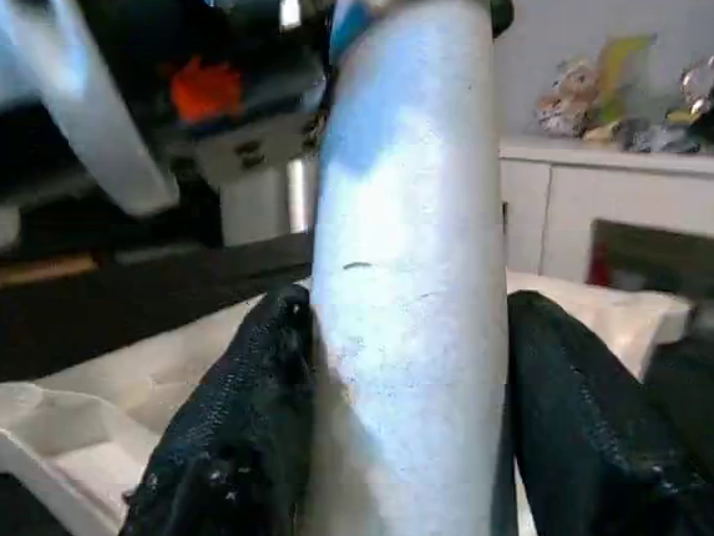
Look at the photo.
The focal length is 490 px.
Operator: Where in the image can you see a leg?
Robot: [405, 278]
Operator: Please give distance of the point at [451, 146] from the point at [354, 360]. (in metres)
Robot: The distance is about 0.05 m.
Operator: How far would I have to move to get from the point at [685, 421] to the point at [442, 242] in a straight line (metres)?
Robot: Around 0.42 m.
